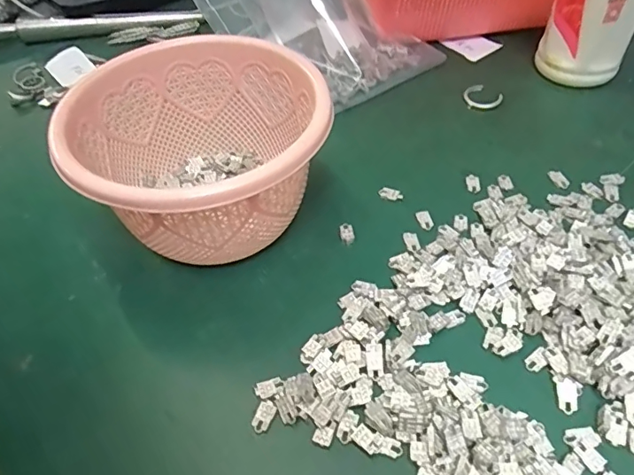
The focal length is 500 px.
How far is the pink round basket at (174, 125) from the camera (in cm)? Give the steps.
Edges: (47, 130), (331, 130)
Real size ~ 17.4 cm
Size in the image = 331 - 47 = 284 px
Distance = focal length * real size / size in the image = 500 * 17.4 / 284 = 30.6 cm
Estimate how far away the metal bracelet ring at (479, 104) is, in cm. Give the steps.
Edges: (464, 90), (499, 105)
Real size ~ 3.1 cm
Size in the image = sqrt((499 - 464)**2 + (105 - 90)**2) = 38 px
Distance = focal length * real size / size in the image = 500 * 3.1 / 38 = 40.8 cm
